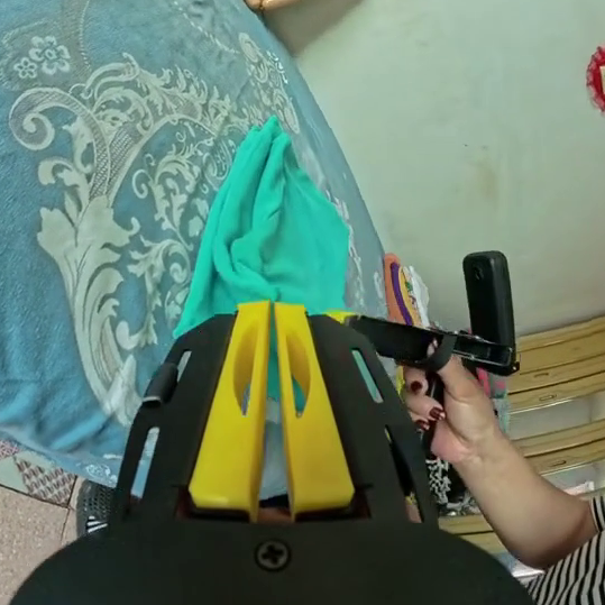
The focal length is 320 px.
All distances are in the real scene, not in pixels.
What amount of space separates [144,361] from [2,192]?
0.516ft

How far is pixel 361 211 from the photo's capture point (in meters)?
1.253

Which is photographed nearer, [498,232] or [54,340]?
[54,340]

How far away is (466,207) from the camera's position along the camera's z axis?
137.9 centimetres

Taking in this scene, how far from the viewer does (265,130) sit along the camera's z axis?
471 millimetres

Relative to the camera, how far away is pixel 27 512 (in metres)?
0.453

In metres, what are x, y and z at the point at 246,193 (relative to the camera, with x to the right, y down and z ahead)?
(-0.068, -0.136, 0.375)

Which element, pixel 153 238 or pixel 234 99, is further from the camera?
pixel 234 99

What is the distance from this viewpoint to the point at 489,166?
119.7 cm

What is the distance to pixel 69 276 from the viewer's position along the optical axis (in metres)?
0.174

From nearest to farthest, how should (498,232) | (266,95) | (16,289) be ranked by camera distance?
(16,289)
(266,95)
(498,232)

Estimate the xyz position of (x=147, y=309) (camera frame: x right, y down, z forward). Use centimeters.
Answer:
(-12.3, 0.5, 23.2)

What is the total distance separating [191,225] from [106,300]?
0.142 meters

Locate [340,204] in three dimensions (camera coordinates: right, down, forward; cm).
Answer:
(12.3, -30.6, 96.2)

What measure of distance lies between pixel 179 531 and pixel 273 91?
2.761ft

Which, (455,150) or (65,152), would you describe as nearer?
(65,152)

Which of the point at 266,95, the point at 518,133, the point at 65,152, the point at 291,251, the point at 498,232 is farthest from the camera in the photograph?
the point at 498,232

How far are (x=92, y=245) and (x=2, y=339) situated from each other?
0.095 meters

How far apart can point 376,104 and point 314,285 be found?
0.943 meters

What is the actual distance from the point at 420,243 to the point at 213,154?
1.416 meters

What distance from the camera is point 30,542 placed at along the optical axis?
1.397 ft

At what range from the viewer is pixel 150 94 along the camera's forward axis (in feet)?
0.941

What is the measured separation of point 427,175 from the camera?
1.278 metres
